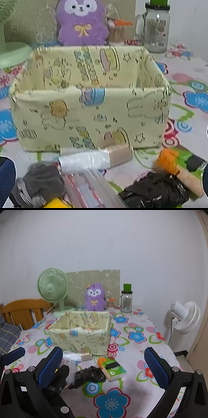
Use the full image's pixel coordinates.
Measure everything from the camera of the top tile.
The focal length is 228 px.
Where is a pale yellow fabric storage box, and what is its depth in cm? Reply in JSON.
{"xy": [90, 109], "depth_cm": 26.0}
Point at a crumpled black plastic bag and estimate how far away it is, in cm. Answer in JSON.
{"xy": [155, 194], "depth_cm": 20.5}
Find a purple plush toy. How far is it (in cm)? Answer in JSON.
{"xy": [82, 15], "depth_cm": 58.3}
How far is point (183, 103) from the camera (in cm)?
40.9
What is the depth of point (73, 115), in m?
0.26
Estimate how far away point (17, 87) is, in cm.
26.3
